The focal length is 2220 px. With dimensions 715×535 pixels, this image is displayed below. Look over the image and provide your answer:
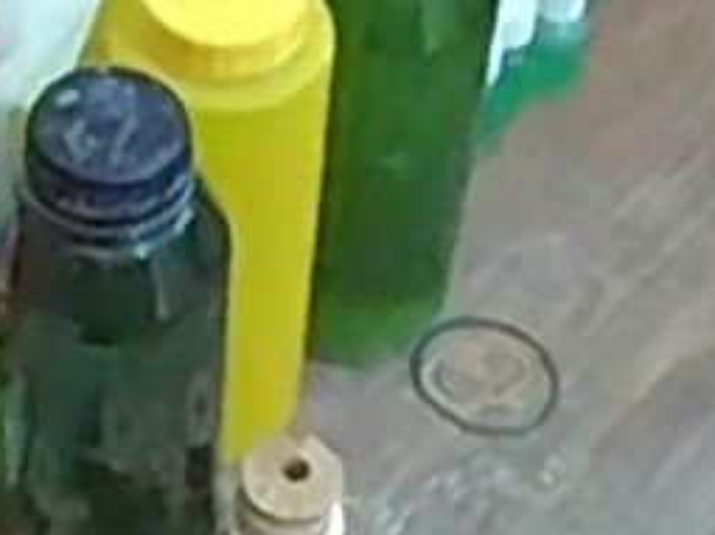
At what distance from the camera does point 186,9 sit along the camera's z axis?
0.568m

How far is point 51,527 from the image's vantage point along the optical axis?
2.095 feet

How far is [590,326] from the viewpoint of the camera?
0.756 metres

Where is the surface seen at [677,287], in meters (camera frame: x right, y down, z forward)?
(0.110, 0.007, 0.769)

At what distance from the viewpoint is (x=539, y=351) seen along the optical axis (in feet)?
2.446

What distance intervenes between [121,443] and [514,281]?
0.198 metres

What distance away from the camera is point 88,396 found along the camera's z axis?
0.587 metres

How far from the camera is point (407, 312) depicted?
2.402 ft

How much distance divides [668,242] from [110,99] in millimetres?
295

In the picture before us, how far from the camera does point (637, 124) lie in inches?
31.52

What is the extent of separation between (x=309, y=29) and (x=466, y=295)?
0.612ft

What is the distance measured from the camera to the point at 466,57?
66.7cm

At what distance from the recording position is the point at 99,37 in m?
0.579

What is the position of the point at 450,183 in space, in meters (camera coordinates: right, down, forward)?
(0.029, -0.026, 0.705)

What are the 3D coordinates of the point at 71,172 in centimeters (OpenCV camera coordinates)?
(-6.8, -2.3, 52.7)

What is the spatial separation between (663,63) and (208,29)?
29.0 centimetres
